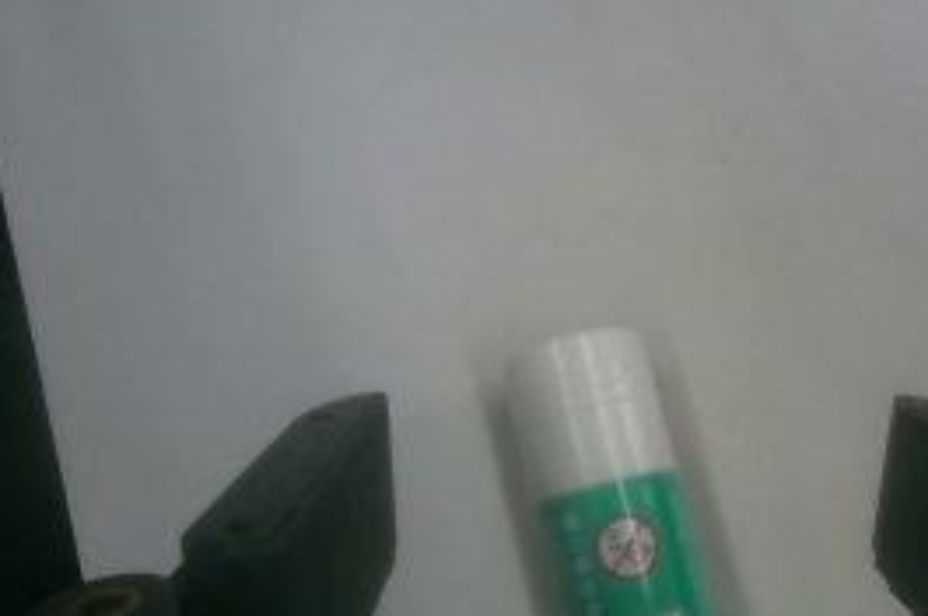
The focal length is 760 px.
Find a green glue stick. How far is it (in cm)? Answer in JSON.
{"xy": [586, 400], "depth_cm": 12.5}
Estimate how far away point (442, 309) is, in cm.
15.3
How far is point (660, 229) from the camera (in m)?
0.159
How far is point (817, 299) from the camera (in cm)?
15.8
